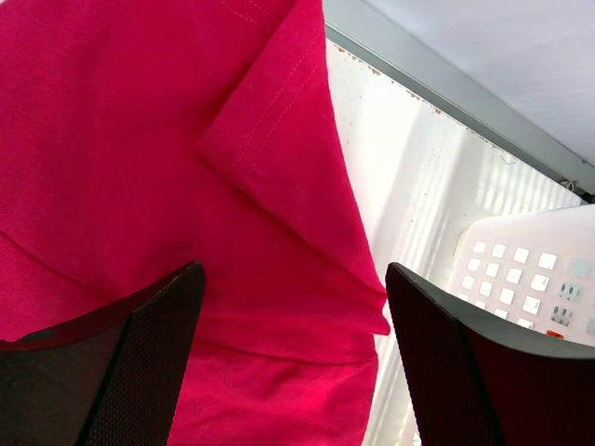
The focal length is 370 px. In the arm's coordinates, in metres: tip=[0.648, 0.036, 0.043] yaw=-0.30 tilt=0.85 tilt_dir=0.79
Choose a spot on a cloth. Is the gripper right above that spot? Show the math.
Cloth: pixel (168, 134)
Spot straight below the gripper: (272, 256)
Offset right in the picture: about -0.043 m
Offset up in the picture: about 0.053 m
Picture right, in the arm's axes = (cos(yaw), sin(yaw)) = (cos(-0.30), sin(-0.30)) = (0.955, -0.296)
Picture up, in the arm's axes = (-sin(yaw), cos(yaw)) = (0.296, 0.955)
Move = offset right * picture right + offset up * picture up = -0.043 * (0.955, -0.296) + 0.053 * (0.296, 0.955) = (-0.025, 0.063) m
Goal = tip + move = (0.648, 0.036) + (-0.025, 0.063) = (0.623, 0.099) m
Length of the move = sqrt((-0.025)^2 + 0.063^2) = 0.068 m
Lined up (within 0.02 m)? 0.068 >= 0.02, so no
